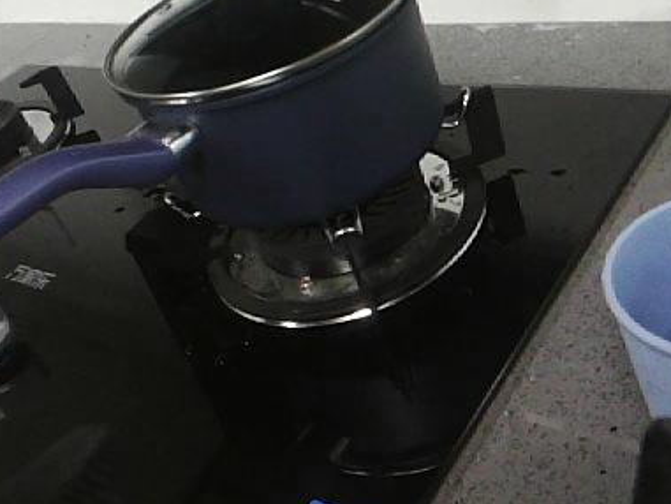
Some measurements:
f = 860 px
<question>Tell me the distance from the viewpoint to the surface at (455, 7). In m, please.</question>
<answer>0.710 metres</answer>
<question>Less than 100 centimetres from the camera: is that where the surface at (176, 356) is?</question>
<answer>Yes</answer>
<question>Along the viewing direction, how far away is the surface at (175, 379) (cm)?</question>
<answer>47.8 centimetres</answer>
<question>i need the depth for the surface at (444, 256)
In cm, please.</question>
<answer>47.3 centimetres</answer>
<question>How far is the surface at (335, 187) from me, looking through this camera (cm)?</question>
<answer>42.5 centimetres</answer>
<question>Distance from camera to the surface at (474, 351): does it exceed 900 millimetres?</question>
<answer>No</answer>
